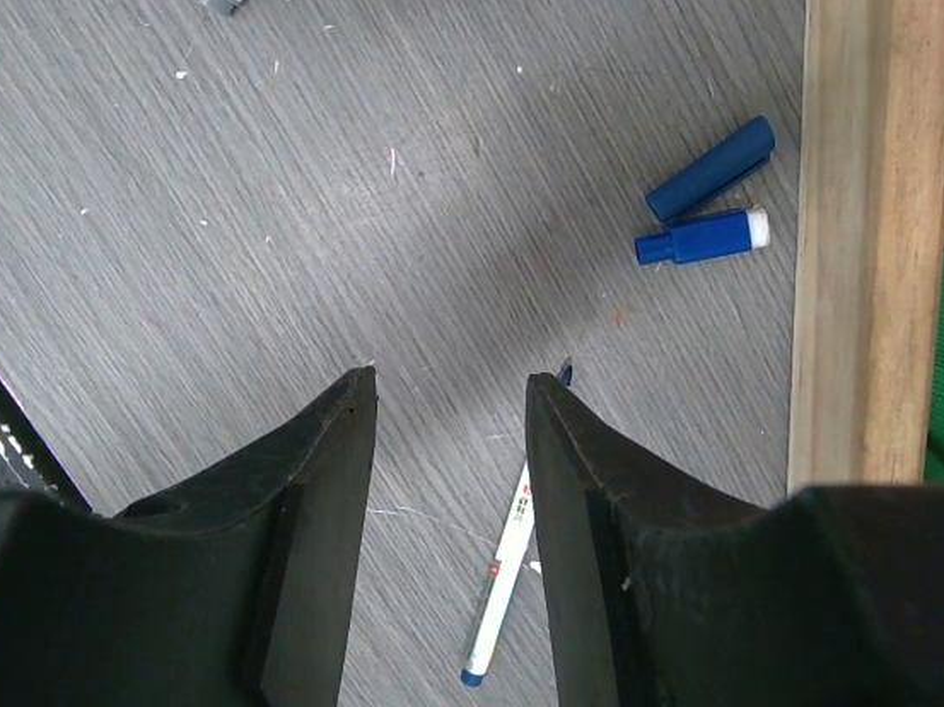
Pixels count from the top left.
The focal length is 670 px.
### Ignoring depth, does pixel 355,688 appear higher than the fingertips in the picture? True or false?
False.

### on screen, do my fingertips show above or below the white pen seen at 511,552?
Above.

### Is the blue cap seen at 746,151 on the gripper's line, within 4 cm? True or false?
False.

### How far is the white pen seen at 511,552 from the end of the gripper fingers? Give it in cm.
12.5

